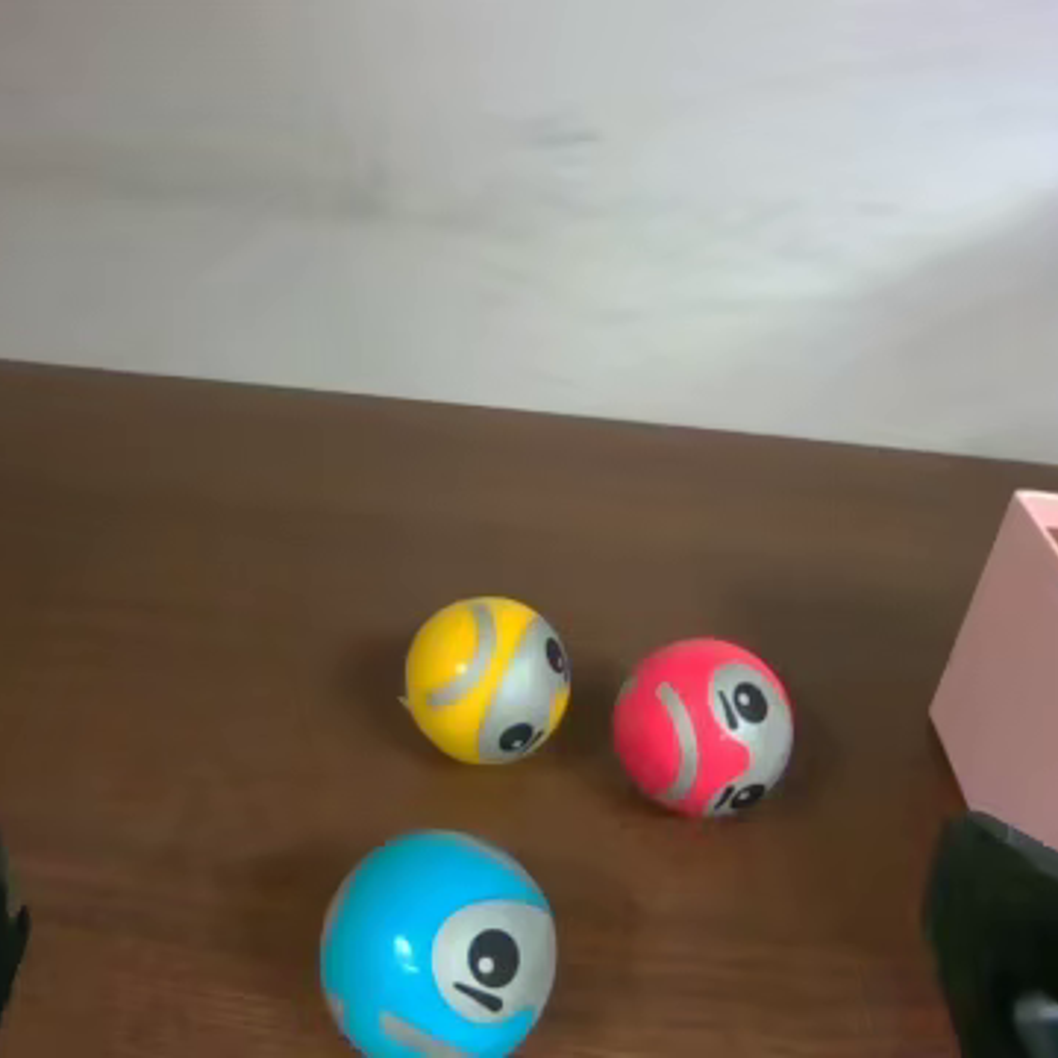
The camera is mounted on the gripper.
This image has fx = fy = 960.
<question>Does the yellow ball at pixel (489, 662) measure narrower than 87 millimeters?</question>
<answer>Yep</answer>
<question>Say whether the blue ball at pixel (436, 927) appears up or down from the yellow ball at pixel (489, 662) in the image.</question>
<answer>Down</answer>
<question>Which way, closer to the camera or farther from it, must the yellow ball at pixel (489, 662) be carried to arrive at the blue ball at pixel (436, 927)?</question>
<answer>Closer</answer>
